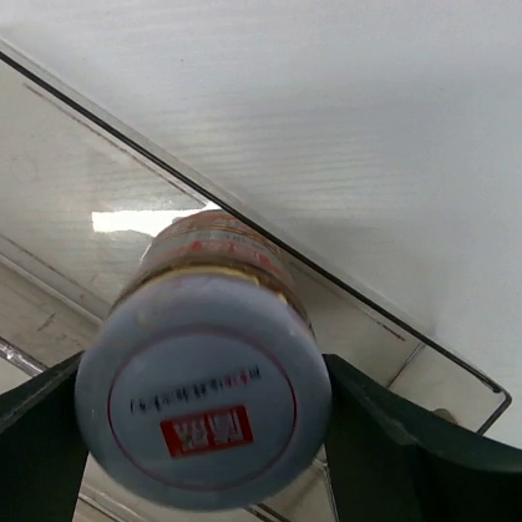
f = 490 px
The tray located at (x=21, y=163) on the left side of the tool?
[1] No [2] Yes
2
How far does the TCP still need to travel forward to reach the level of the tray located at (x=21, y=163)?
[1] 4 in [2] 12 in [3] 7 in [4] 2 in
1
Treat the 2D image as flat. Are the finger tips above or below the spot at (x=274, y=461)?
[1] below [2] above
2
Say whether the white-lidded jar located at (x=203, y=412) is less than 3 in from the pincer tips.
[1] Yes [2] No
1
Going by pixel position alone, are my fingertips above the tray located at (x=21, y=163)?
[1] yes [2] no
2
